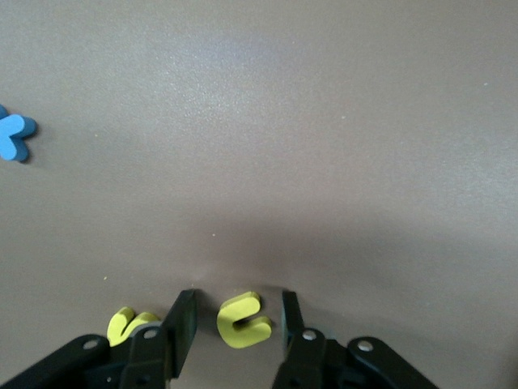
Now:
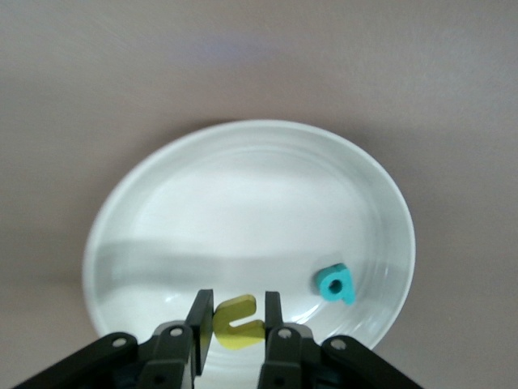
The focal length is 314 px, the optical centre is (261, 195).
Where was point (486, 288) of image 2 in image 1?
out of view
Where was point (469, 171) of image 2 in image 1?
out of view
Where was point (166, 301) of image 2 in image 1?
out of view
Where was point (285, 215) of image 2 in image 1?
out of view
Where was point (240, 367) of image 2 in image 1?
out of view
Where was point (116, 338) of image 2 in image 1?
on the gripper
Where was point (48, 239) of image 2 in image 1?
[495, 345]
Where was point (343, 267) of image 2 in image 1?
out of view
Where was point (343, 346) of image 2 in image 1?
on the gripper
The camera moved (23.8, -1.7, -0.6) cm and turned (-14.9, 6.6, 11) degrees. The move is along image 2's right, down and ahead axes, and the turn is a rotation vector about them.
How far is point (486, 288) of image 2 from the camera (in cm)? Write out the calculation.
Same point in image 1: out of view, so can't triangulate
Depth by eye ≈ 24.8 cm
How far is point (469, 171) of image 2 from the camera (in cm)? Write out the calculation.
Same point in image 1: out of view, so can't triangulate
Depth by eye ≈ 21.1 cm
